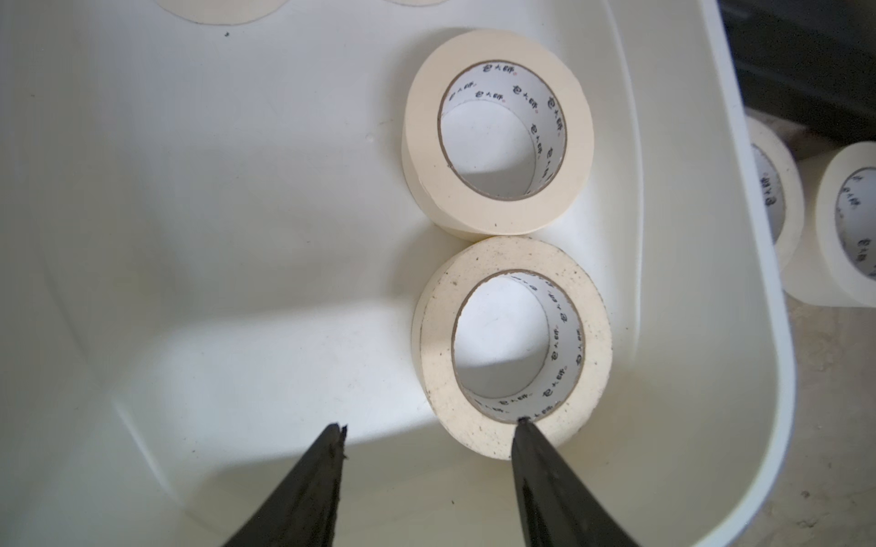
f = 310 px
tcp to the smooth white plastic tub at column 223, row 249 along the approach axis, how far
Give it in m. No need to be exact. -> 0.11
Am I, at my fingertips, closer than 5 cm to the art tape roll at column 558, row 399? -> no
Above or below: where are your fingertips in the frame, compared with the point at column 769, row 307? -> below
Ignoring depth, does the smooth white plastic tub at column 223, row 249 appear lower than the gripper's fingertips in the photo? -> no
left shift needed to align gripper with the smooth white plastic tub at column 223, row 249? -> yes
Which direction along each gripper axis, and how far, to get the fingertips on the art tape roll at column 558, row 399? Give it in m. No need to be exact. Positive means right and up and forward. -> (0.07, -0.06, 0.06)
